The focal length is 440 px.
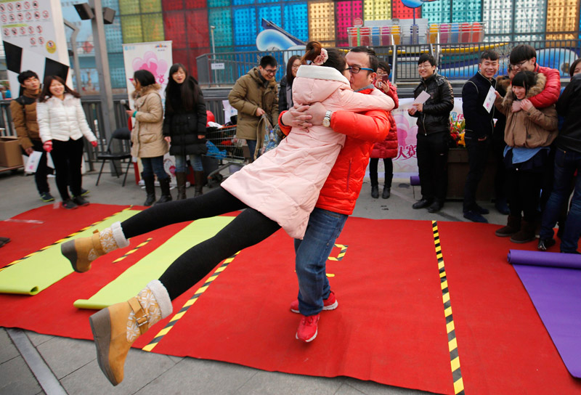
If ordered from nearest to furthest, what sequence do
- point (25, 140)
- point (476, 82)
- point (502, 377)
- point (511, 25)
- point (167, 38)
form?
1. point (502, 377)
2. point (476, 82)
3. point (25, 140)
4. point (511, 25)
5. point (167, 38)

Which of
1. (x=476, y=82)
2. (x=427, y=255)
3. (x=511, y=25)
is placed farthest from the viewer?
(x=511, y=25)

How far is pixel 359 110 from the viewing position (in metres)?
2.40

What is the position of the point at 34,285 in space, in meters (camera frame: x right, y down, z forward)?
(-2.10, 0.72, 3.63)

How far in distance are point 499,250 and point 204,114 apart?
3.91 m

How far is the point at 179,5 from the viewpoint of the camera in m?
18.0

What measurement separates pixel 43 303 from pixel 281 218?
234cm

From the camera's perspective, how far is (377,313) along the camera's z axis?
3092 millimetres

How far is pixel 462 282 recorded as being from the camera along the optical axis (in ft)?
11.6

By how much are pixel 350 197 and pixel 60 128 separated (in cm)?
473

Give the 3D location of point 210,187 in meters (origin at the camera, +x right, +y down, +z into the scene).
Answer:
(-1.25, -0.15, 6.98)

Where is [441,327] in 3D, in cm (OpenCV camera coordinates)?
(99, 85, 289)

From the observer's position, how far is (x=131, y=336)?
1966 mm

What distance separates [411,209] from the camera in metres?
5.64

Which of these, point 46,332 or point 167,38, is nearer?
point 46,332

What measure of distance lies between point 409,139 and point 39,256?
5.33 meters

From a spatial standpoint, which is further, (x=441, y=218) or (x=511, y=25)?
(x=511, y=25)

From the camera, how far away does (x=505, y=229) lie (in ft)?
15.1

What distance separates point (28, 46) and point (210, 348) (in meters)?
7.13

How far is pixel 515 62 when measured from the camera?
429 centimetres

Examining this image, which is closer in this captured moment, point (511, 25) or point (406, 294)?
point (406, 294)

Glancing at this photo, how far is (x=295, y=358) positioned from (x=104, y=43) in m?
7.12

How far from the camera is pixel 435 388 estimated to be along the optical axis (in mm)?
2334
